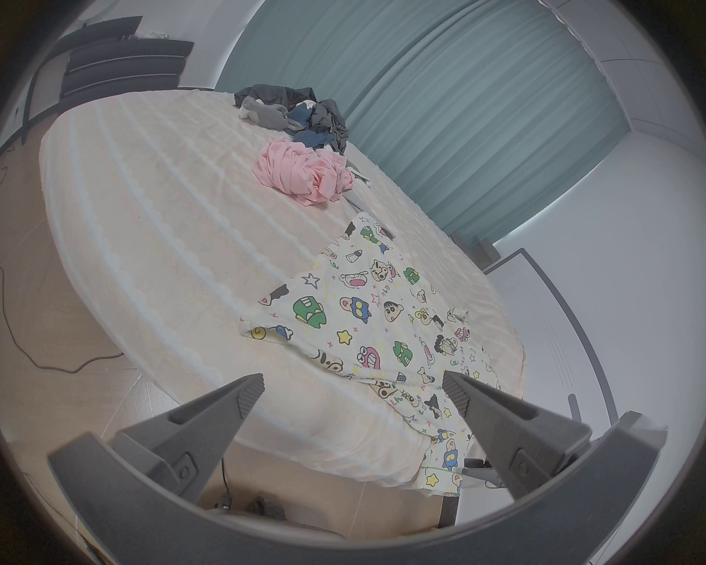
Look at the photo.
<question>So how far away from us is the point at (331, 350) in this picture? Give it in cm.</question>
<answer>23.9 cm</answer>
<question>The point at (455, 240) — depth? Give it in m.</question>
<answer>1.662 m</answer>
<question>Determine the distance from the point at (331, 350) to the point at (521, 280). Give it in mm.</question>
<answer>1598 mm</answer>
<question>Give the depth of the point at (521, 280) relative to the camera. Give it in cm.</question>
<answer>114.8 cm</answer>
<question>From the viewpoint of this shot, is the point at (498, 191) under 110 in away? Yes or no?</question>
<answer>yes</answer>
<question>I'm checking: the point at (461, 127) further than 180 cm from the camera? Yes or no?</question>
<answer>no</answer>
